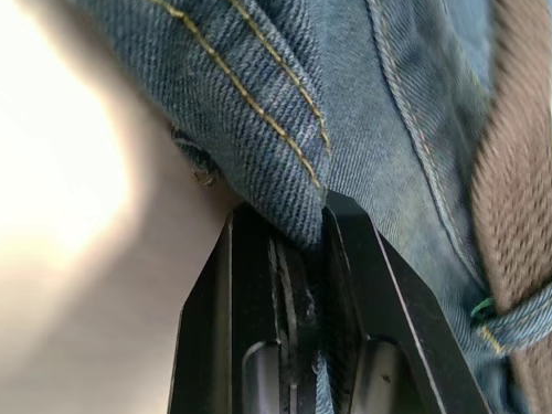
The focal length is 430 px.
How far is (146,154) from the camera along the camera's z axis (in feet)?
0.26

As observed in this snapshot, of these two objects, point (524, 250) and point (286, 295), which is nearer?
point (286, 295)

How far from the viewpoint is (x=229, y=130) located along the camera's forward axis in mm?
68

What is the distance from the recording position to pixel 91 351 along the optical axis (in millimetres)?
79

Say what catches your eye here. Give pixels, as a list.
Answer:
- belt (524, 147)

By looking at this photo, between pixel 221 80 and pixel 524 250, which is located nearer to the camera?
pixel 221 80

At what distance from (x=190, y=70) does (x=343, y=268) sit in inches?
1.55

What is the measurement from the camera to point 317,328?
68 millimetres

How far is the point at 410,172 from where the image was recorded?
0.409 feet

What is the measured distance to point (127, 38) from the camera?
6.6cm

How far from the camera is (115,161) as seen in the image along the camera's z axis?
7.7cm

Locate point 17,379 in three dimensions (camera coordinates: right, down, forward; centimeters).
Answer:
(-4.4, 3.0, 7.2)

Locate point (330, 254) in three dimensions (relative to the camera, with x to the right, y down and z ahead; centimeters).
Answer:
(0.9, 0.7, 6.9)

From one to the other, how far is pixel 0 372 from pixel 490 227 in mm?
132

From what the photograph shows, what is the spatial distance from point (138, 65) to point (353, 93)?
0.198 feet

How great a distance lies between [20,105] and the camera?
0.07m

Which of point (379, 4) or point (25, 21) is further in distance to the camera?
point (379, 4)

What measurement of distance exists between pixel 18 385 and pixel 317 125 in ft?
0.22
